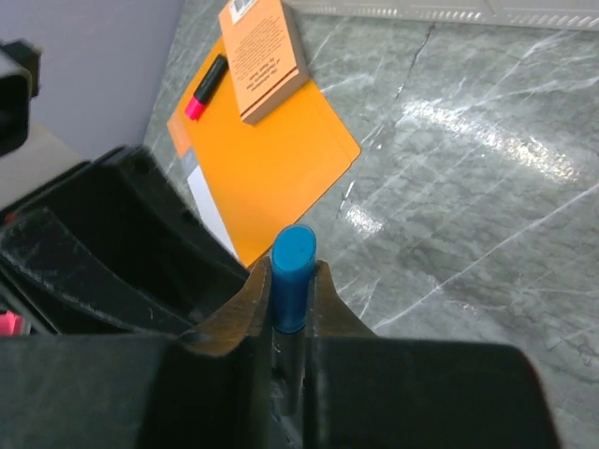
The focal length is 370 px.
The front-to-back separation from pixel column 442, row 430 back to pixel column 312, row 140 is 0.387m.
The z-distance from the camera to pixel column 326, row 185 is 0.398m.
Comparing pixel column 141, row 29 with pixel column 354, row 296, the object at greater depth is pixel column 141, row 29.
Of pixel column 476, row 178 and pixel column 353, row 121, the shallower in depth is pixel column 476, row 178.
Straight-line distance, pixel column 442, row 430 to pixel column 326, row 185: 0.374m.
